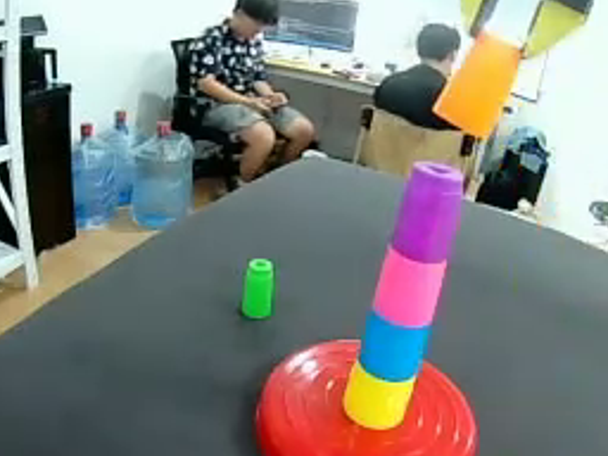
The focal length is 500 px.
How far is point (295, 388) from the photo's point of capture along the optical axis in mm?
369

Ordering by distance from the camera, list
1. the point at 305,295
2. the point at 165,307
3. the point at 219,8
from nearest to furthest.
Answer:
the point at 165,307 < the point at 305,295 < the point at 219,8

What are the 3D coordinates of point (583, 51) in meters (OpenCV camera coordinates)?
(1.606, -1.146, 2.529)

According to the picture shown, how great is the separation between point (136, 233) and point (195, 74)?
2.570 feet

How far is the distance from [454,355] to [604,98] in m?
2.782

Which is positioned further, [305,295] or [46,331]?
[305,295]

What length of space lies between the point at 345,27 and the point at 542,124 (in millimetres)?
1322

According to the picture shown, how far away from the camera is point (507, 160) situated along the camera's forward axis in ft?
8.907

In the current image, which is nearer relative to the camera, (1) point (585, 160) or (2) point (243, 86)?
(2) point (243, 86)

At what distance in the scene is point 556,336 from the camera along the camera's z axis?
1.761 feet

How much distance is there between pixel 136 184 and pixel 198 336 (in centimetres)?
184.8

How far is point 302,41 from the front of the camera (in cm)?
306.5

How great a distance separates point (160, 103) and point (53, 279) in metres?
1.340

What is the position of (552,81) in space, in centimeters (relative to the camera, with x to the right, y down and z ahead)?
(145.0, -95.1, 267.3)

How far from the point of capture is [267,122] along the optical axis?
2403mm

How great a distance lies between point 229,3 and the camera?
2.913 meters

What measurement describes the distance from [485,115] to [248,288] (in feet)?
0.988

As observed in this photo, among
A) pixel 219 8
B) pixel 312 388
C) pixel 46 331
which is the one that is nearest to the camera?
pixel 312 388

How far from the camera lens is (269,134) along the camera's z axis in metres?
2.347

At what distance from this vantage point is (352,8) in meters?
2.907

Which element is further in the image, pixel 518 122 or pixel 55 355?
pixel 518 122

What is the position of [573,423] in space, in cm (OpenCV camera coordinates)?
(25.7, 17.3, 39.7)

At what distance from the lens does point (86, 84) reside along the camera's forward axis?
7.304 ft
